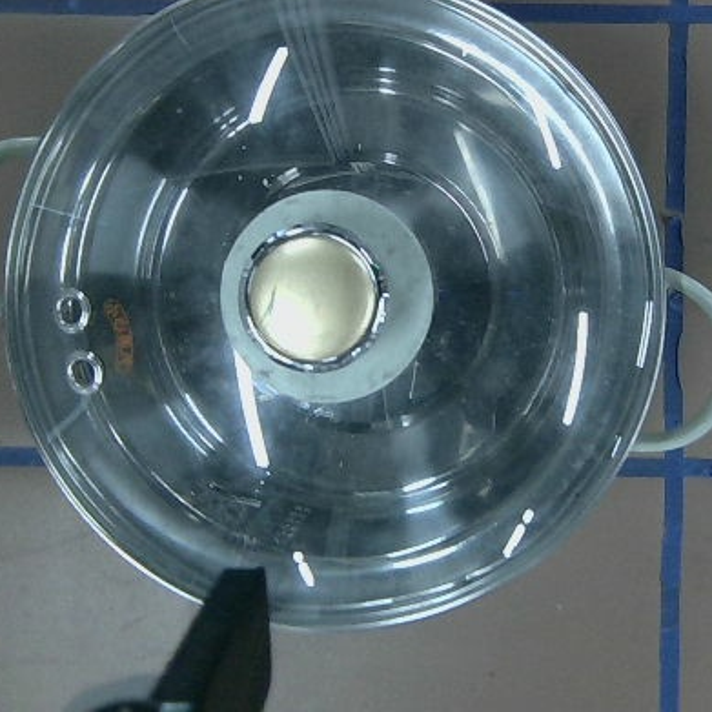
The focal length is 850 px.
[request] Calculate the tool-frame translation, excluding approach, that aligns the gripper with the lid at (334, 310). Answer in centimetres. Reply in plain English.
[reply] Move the gripper 5 cm left and 4 cm up.
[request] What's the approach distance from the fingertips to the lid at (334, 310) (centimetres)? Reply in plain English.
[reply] Estimated 9 cm.
